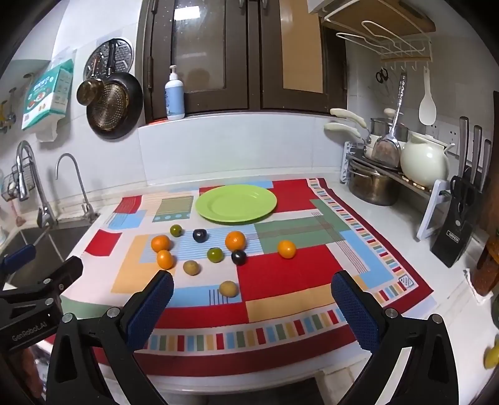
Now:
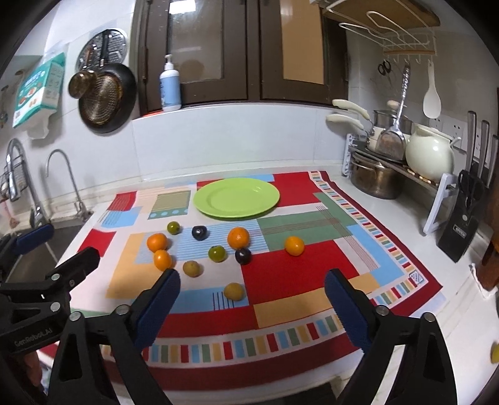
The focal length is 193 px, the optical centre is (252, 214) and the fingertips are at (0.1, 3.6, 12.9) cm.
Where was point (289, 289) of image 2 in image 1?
[280, 288]
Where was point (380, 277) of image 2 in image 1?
[369, 280]
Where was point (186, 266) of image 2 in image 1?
[186, 266]
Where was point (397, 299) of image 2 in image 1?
[385, 301]
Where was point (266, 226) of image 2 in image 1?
[262, 231]
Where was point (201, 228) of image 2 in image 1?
[201, 231]
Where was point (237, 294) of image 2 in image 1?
[231, 291]
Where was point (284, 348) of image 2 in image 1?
[271, 341]
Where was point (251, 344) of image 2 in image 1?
[242, 336]
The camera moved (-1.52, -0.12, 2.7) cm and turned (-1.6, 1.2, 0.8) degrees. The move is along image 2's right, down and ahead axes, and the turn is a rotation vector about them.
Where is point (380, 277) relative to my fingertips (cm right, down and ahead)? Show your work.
Same point in image 1: (369, 280)
Lens distortion: too large to triangulate
Depth ~ 25.9 cm
Right of the camera ~ 21.6 cm
Down from the camera ~ 10.7 cm
Offset = (right, down, depth) - fingertips = (21.6, 10.7, 25.9) - (0.1, 3.6, 12.9) = (21.5, 7.1, 13.0) cm
Between the fingers? no
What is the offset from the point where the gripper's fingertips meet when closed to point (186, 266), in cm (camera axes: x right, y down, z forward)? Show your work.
Same point in image 1: (186, 266)
Lens distortion: small
Corrected for the turn = (186, 266) rotated by (1.6, -1.2, -0.8) degrees = (183, 262)
Shift in y = 262 - 266 = -4 px, too small to triangulate
Depth ~ 27.5 cm
Right of the camera ~ -10.0 cm
Down from the camera ~ 8.0 cm
Offset = (right, down, depth) - fingertips = (-10.0, 8.0, 27.5) - (0.1, 3.6, 12.9) = (-10.1, 4.4, 14.6) cm
Between the fingers? no
